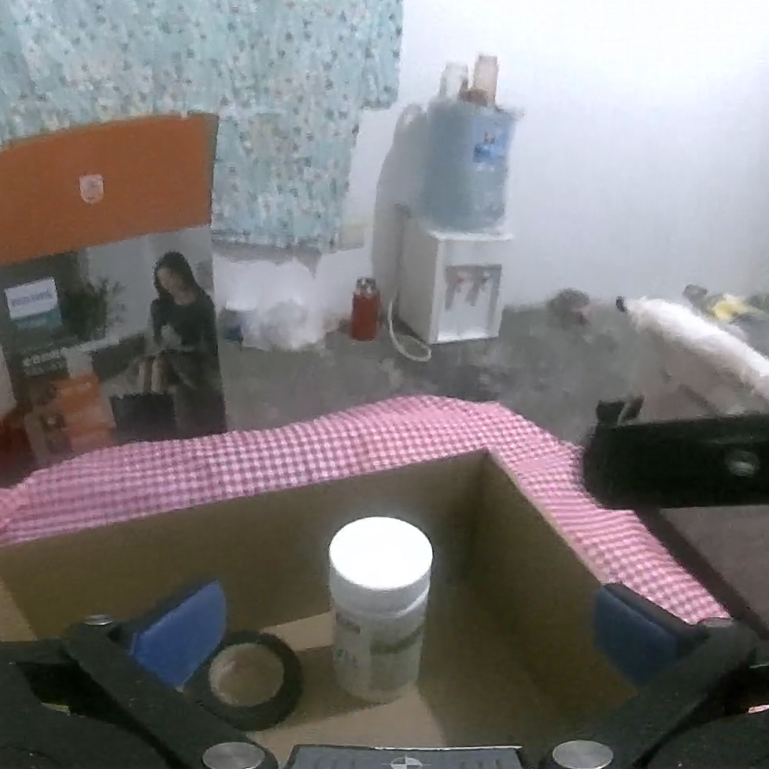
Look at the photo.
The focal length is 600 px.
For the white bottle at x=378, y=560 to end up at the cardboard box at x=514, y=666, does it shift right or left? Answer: Right
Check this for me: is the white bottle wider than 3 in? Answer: No
